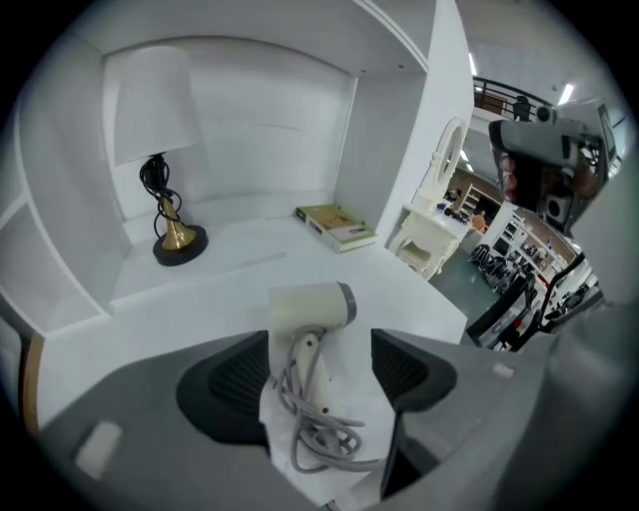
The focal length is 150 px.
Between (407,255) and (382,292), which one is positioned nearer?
(382,292)

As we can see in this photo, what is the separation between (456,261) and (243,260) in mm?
3130

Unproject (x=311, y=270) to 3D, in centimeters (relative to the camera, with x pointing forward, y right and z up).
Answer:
(32.7, -2.1, -2.7)

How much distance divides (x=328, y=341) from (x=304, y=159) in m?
0.50

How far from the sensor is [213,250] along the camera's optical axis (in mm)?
298

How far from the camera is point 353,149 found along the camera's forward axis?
42.2cm

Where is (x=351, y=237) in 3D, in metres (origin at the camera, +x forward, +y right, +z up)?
(0.409, 0.087, 0.060)

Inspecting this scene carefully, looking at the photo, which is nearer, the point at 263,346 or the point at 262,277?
the point at 263,346

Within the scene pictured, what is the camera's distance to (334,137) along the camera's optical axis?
0.43 metres

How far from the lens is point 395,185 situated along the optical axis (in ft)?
1.21

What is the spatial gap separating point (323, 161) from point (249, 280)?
1.485 ft

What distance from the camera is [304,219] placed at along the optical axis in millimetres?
484

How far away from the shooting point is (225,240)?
0.33 m

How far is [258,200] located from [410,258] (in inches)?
45.72

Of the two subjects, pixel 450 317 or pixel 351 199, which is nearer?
pixel 450 317

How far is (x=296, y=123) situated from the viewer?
34.1cm

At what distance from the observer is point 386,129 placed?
0.32 metres
